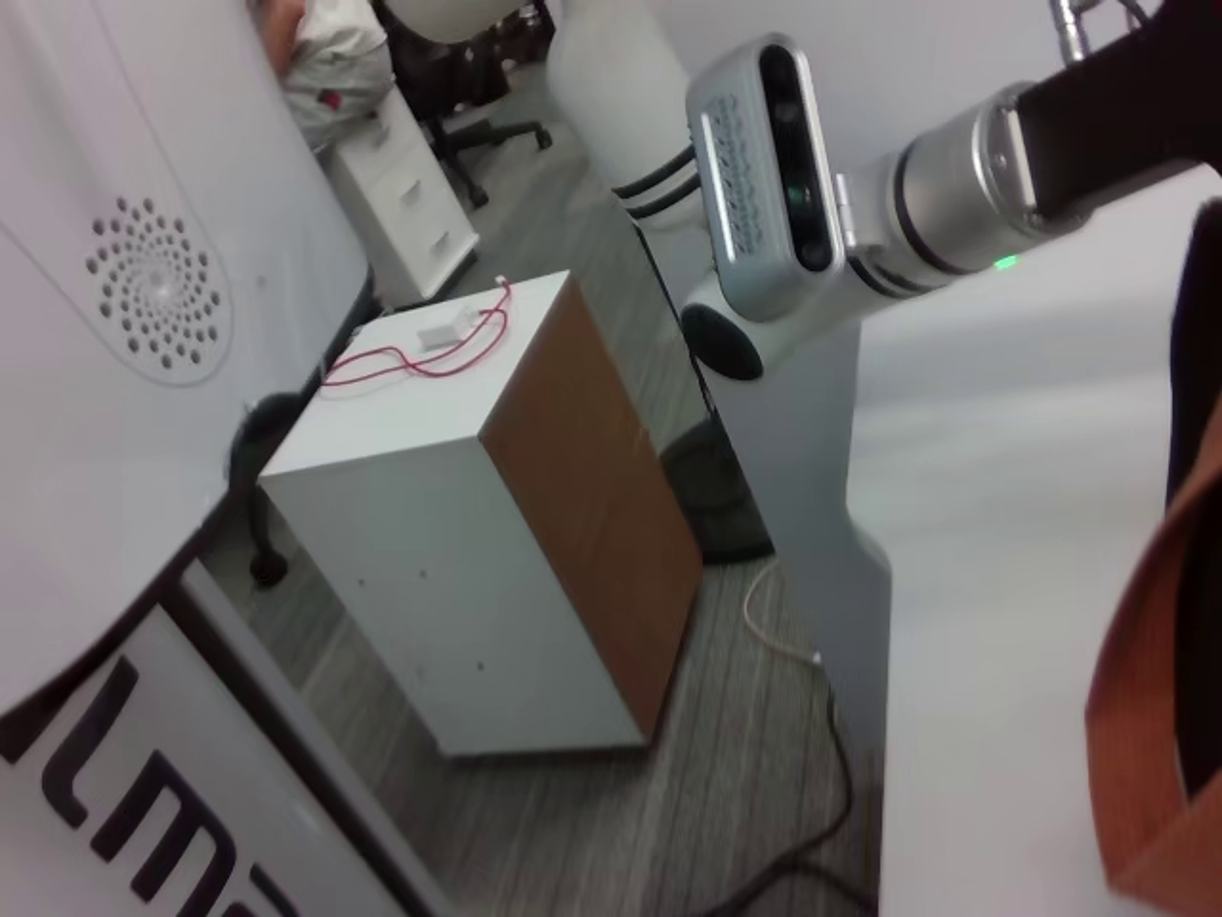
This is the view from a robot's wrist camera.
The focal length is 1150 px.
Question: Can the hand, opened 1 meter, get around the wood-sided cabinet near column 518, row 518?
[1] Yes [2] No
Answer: [1]

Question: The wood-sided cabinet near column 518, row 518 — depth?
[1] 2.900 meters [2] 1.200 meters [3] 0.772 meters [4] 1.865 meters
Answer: [2]

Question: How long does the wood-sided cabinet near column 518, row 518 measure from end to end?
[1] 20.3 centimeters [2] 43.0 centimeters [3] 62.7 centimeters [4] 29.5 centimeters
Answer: [3]

